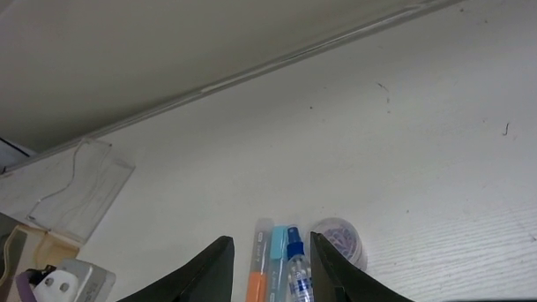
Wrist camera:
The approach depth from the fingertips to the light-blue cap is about 0.159 m.
